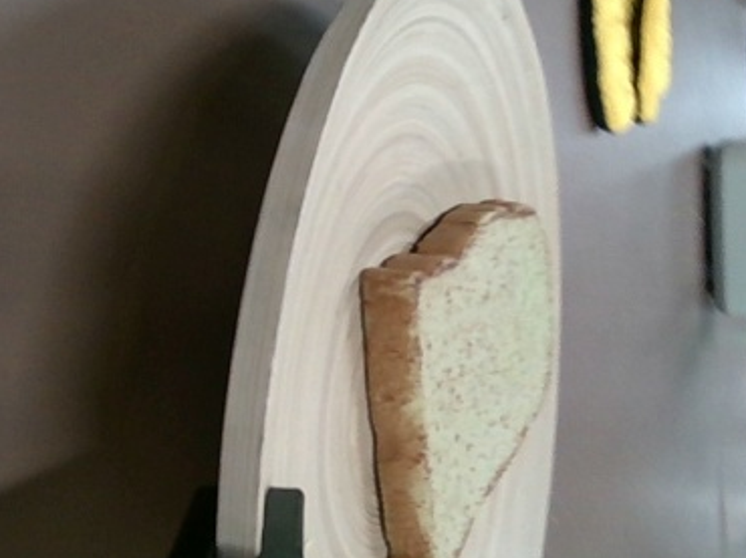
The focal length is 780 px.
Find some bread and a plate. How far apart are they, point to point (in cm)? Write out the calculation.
Bread: at (470, 373), depth ~ 25.7 cm
Plate: at (428, 79), depth ~ 24.1 cm
Gap in the image plane ~ 9.5 cm
Depth gap = 25.7 - 24.1 = 1.6 cm
Total distance = sqrt(gap in the image plane**2 + depth gap**2) = sqrt(9.5**2 + 1.6**2) = 9.6 cm
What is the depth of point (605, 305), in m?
0.621
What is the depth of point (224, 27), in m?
0.245
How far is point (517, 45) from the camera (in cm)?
28.5
